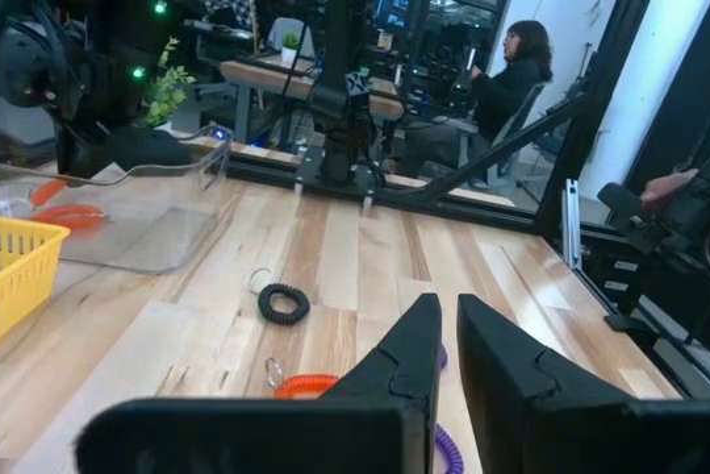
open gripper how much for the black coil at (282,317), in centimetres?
Roughly 4 centimetres.

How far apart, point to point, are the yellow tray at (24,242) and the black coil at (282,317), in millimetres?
Close to 194 millimetres.

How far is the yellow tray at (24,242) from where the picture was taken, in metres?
Somewhere near 0.31 metres.

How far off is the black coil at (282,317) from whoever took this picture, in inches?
I'd say 14 inches.

